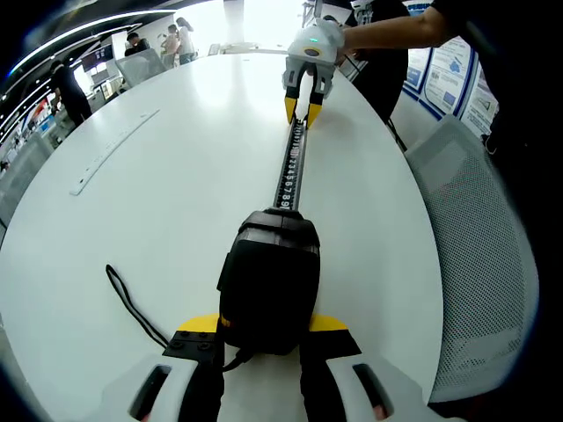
- the white worktop at pixel (x=175, y=175) depth value: 21.3cm
- far object the tape measure case at pixel (x=269, y=276) vs the blade at pixel (x=288, y=171): The blade
- the tape measure case at pixel (x=269, y=276) to the blade at pixel (x=288, y=171) straight line: 16.4cm
- pixel (x=271, y=148) minus pixel (x=318, y=296) depth: 10.4cm
- extra camera distance pixel (x=121, y=184) compared to pixel (x=425, y=269): 4.2cm
- pixel (x=241, y=208) depth from viewpoint: 19.0cm
- pixel (x=288, y=80) or pixel (x=227, y=96) in front: Pixel (x=288, y=80)
